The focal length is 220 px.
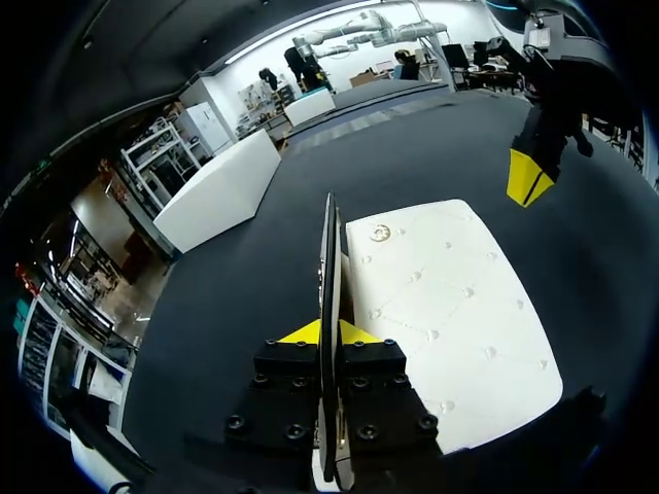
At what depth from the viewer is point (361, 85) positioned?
2095 mm

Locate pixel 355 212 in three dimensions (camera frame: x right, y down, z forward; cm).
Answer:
(4.3, -5.3, 34.7)

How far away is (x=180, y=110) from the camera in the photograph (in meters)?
3.47

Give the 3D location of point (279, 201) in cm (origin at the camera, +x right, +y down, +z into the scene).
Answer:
(-11.9, -10.6, 50.9)

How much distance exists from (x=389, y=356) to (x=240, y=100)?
6348 millimetres

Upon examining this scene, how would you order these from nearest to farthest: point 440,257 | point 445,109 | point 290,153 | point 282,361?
point 282,361 < point 440,257 < point 445,109 < point 290,153

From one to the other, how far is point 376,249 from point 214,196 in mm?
432

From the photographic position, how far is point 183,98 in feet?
12.14

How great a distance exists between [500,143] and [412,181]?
0.24 metres

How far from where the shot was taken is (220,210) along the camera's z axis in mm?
481

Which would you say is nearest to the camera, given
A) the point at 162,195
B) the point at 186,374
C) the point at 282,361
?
the point at 282,361

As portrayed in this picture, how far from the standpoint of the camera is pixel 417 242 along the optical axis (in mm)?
167

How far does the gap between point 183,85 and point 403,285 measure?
629.8 centimetres

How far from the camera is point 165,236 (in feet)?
1.74

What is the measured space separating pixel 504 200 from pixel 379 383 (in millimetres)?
301

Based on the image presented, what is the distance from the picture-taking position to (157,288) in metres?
2.42

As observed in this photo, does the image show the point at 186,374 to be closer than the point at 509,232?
No

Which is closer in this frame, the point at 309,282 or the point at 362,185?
the point at 309,282

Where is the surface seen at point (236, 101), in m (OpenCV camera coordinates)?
(-2.468, -3.831, 4.489)

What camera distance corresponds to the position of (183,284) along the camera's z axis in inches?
17.36

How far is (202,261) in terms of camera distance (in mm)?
474

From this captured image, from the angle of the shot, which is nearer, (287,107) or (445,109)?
(445,109)

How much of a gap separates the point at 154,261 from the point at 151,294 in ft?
3.22
